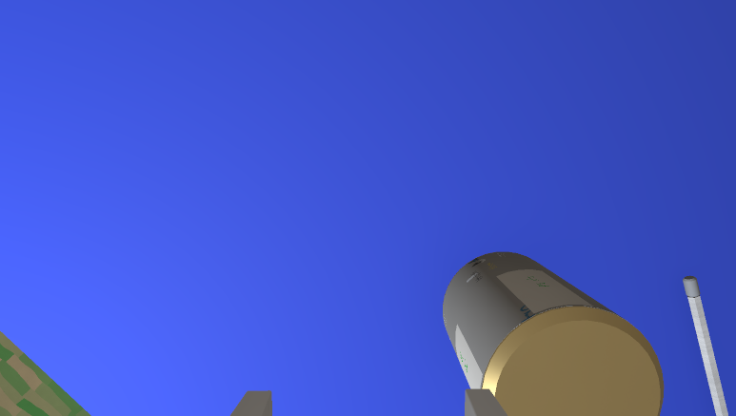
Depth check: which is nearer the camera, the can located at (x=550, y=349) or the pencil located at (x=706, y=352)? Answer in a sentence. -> The can is nearer the lens.
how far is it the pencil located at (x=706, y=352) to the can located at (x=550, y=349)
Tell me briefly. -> Close to 18.3 cm.
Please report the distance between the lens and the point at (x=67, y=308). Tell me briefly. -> Close to 28.8 cm.
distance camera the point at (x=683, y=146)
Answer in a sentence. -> It's roughly 27.1 cm from the lens.
